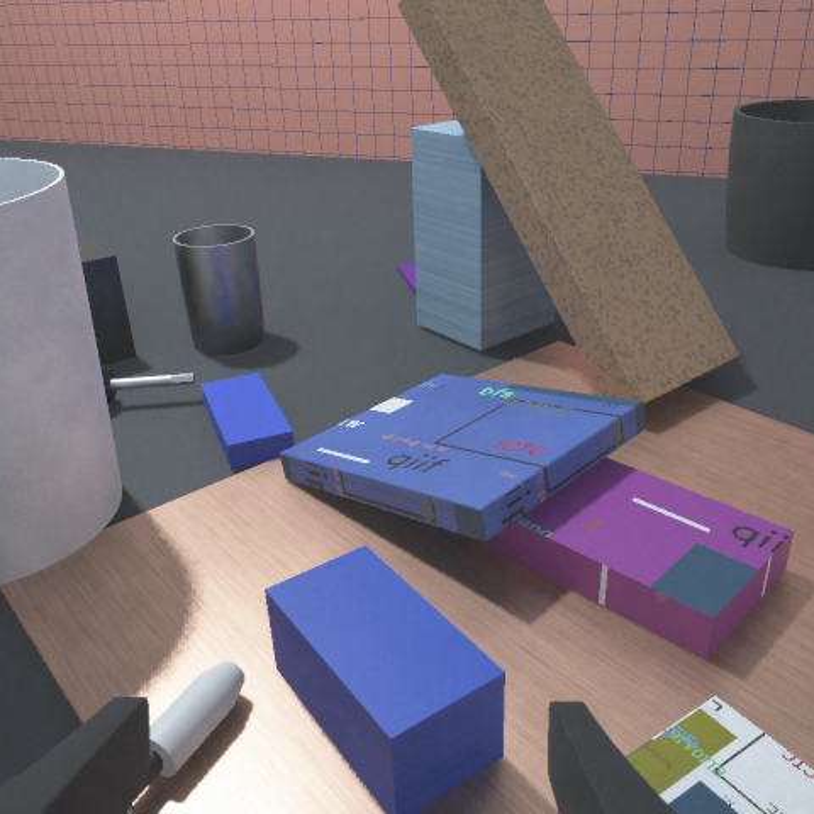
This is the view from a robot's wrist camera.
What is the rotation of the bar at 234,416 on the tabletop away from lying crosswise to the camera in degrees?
68
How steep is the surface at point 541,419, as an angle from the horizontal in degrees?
11
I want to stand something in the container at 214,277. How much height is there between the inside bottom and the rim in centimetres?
5.3
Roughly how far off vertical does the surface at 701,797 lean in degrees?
90
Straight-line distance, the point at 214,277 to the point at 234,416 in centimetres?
9.4
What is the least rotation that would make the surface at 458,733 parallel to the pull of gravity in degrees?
0
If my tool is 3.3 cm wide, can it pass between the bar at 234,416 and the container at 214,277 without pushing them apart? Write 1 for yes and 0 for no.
1
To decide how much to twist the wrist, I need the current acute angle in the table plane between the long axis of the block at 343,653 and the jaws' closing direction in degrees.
55
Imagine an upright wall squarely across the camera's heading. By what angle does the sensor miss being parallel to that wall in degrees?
28
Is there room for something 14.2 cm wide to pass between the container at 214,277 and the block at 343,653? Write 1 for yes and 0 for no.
1
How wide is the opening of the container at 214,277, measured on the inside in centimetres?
3.7
